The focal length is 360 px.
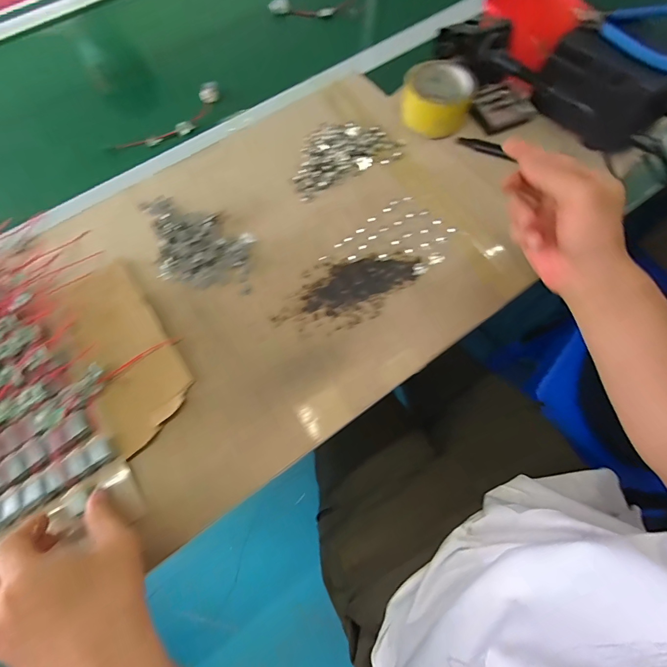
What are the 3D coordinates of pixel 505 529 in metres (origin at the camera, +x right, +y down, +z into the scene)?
(0.178, 0.202, 0.375)

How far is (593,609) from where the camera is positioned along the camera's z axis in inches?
10.11

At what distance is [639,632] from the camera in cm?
22.6

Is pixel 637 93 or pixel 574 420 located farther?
pixel 574 420

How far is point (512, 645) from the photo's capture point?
269 millimetres

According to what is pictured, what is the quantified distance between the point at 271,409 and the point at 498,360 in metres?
0.47

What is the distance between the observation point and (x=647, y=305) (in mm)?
312

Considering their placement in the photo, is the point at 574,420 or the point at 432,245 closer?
the point at 432,245

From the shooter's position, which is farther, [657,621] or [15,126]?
[15,126]

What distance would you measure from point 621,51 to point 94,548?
2.367 ft

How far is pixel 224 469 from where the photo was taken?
33.9cm

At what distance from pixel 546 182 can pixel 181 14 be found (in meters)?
1.20

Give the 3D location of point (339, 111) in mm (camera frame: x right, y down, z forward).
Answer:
(8, -314, 513)

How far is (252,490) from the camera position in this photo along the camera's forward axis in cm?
33.2

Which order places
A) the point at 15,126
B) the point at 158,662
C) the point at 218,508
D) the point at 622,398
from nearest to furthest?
the point at 158,662 < the point at 218,508 < the point at 622,398 < the point at 15,126

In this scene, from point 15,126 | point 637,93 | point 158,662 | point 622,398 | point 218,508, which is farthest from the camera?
point 15,126

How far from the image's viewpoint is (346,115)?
51.0 cm

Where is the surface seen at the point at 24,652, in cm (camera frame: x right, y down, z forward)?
(-19.4, 20.0, 22.7)

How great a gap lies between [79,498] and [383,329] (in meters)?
0.33

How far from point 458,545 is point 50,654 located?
0.35 metres

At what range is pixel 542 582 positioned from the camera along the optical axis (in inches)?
11.71

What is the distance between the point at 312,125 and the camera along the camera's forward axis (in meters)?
0.50

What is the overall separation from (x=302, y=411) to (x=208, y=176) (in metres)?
0.33
